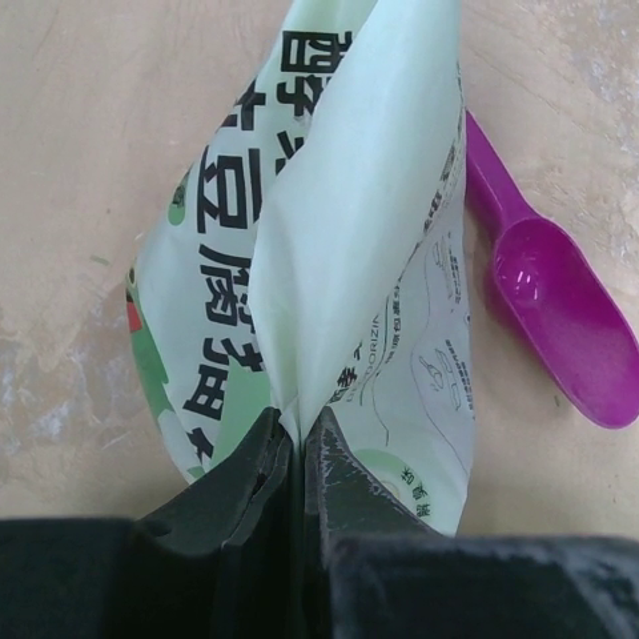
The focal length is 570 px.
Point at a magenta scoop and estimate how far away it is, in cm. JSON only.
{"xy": [549, 298], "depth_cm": 33.4}
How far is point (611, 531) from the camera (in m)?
0.335
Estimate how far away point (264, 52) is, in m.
0.370
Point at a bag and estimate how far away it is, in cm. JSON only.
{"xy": [297, 289], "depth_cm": 13.2}
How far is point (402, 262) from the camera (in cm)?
14.2
